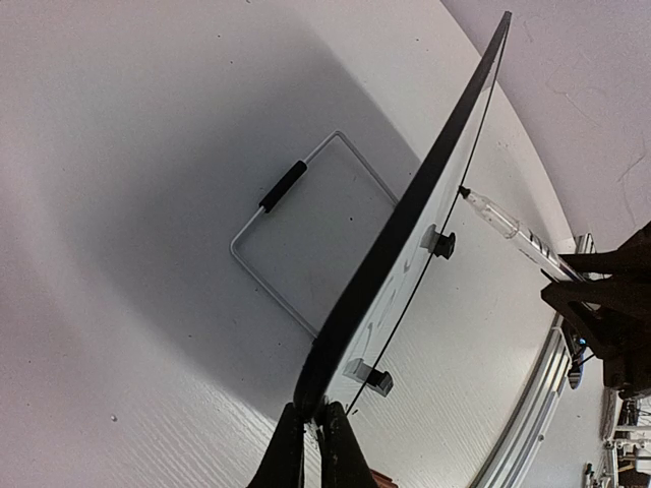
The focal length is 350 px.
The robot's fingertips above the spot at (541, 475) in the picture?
Yes.
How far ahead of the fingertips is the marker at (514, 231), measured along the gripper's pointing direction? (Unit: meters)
0.057 meters from the fingertips.
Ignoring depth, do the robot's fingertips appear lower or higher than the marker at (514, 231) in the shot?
The robot's fingertips are lower in the shot.
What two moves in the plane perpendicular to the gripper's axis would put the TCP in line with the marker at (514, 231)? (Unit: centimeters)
It's 8.3 centimeters right and 3.3 centimeters up.
